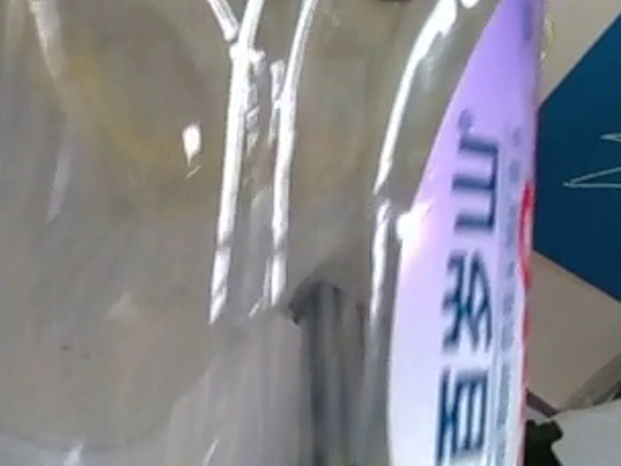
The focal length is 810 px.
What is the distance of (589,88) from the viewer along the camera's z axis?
23.63 inches

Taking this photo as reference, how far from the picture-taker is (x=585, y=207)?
0.654m

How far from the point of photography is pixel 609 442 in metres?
0.386

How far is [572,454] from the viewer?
0.388 m

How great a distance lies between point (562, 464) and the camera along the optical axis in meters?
0.386

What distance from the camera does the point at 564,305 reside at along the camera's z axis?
71.4 cm

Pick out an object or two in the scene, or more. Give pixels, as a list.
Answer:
- bottle (223, 276)

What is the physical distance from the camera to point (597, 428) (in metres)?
0.392

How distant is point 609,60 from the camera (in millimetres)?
588
